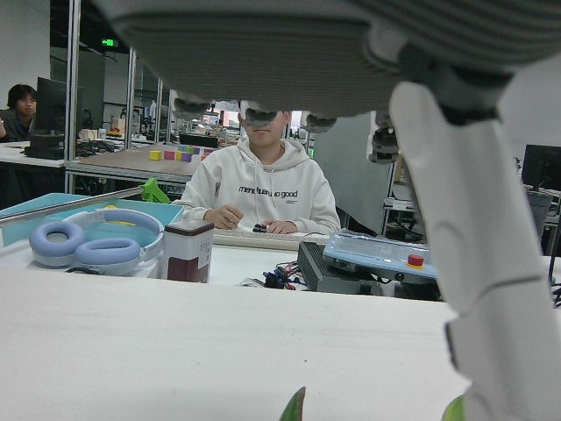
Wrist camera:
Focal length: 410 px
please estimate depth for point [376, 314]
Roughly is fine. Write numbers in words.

Five hundred seventy-six millimetres

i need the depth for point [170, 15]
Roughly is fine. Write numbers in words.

Seventy-six millimetres

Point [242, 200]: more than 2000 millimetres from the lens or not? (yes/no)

No

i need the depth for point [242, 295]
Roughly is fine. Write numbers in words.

Five hundred eighty-three millimetres

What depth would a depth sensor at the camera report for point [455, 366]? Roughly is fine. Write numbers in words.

Eighty-one millimetres

